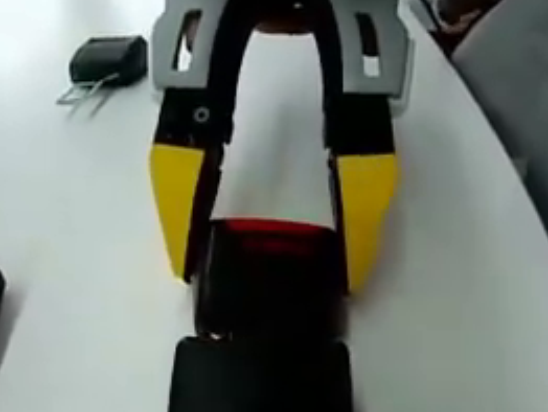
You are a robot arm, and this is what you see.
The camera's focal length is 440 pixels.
Q: What is the depth value of point (x=542, y=74) (centimetres)?
A: 25.9cm
Q: In terms of depth, which comes first from the camera: point (x=109, y=314) or point (x=350, y=387)?
A: point (x=350, y=387)
Q: checking depth order, point (x=312, y=241) or point (x=245, y=101) nearer the camera?
A: point (x=312, y=241)
Q: What's the spatial distance between point (x=109, y=314) and point (x=245, y=101) (centimetres)?
A: 16.7cm
Q: Find the depth of point (x=7, y=28). In centimetres, please.
A: 43.9cm
Q: Has point (x=413, y=76) got more than 20cm of space between it and the camera? Yes or no?
A: yes
